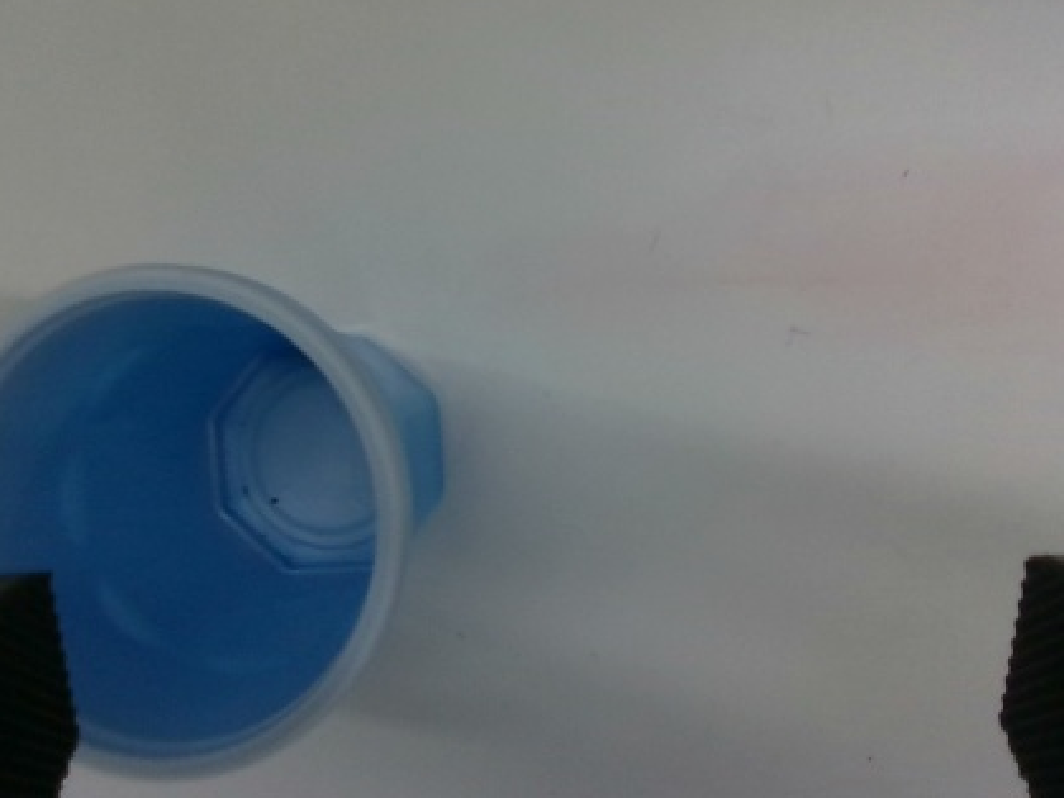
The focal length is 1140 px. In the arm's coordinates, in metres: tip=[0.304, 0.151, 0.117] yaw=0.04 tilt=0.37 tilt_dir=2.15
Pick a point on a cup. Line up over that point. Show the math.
Cup: at (176, 548)
Spot straight below the gripper: (650, 475)
Offset right in the picture ≈ -0.091 m
Offset up in the picture ≈ -0.013 m
Picture right, in the arm's axes = (cos(yaw), sin(yaw)) = (cos(0.04), sin(0.04)) = (0.999, 0.040)
Picture up, in the arm's axes = (-sin(yaw), cos(yaw)) = (-0.040, 0.999)
Move = offset right × picture right + offset up × picture up = -0.091 × (0.999, 0.040) + (-0.013) × (-0.040, 0.999) = (-0.090, -0.017) m
Target = tip + move = (0.304, 0.151) + (-0.090, -0.017) = (0.214, 0.134) m
Length of the move = √((-0.090)² + (-0.017)²) = 0.092 m
Already lined up (within 0.02 m)? 0.092 ≥ 0.02, so no
